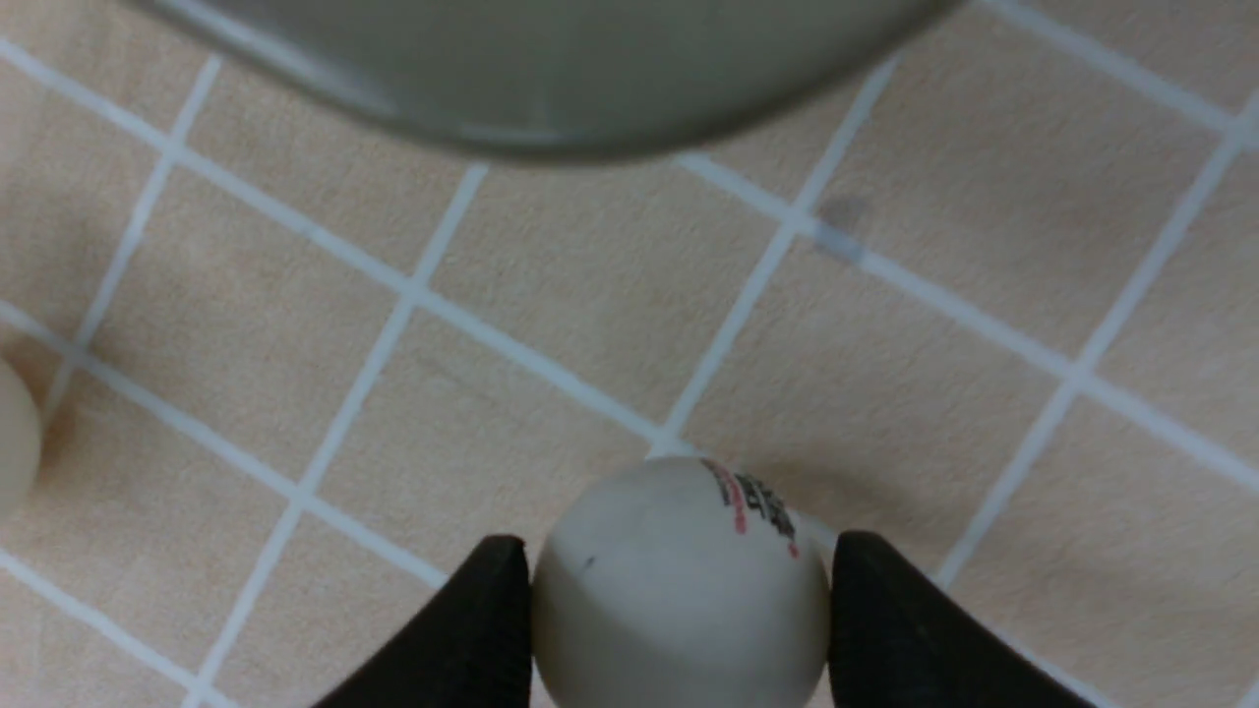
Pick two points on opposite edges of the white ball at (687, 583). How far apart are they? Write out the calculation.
Actual span ≈ 3.6 cm
Endpoints: (534, 583), (826, 583)
Apparent span = 826 - 534 = 292 px
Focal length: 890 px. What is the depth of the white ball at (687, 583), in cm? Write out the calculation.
Distance = focal length · actual span / apparent span = 890 · 3.6 / 292 = 11.0 cm
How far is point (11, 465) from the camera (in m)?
0.137
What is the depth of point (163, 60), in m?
0.147
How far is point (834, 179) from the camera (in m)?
0.134
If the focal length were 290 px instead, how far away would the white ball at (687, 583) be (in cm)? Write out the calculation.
Distance = focal length · actual span / apparent span = 290 · 3.6 / 292 = 3.6 cm
